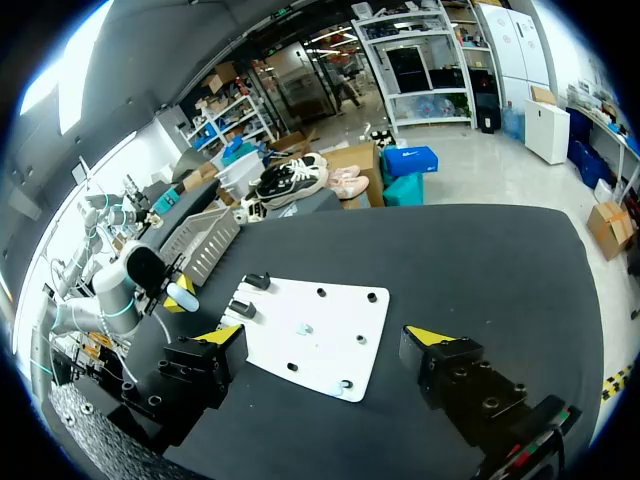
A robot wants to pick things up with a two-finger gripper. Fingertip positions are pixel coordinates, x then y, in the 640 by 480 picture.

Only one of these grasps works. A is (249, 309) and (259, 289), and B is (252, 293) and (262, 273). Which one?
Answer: B

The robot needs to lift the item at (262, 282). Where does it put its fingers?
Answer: [[252, 294], [263, 273]]

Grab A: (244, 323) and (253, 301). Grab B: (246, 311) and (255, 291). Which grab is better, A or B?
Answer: A

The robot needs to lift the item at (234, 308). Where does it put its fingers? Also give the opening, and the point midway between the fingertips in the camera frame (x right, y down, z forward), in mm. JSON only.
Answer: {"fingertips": [[246, 294], [246, 329]], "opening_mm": 77, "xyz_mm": [-140, 108, 349]}

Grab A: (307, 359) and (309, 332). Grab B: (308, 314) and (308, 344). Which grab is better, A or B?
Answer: B

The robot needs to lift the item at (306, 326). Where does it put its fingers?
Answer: [[303, 342], [306, 317]]

